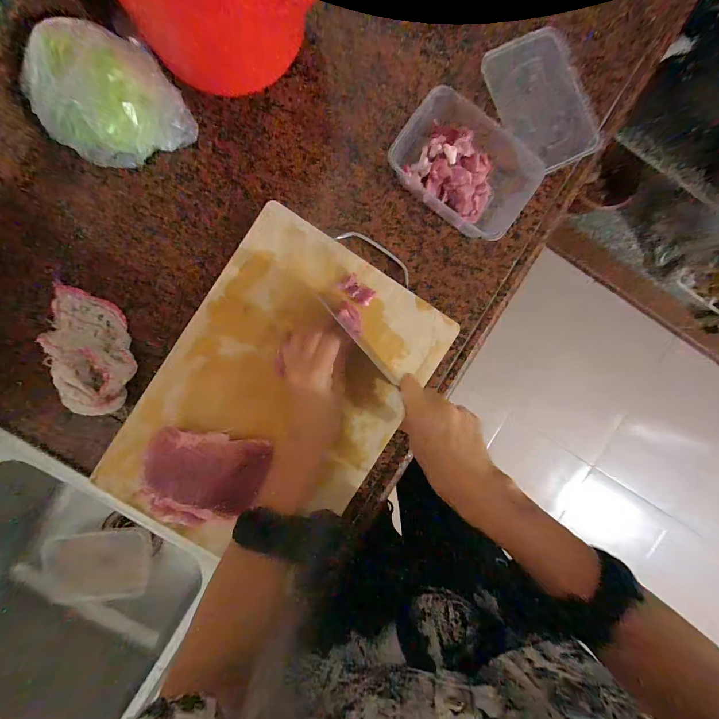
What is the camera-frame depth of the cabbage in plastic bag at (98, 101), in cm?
34.9
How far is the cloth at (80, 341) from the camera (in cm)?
38.1
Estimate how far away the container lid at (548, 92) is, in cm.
41.2
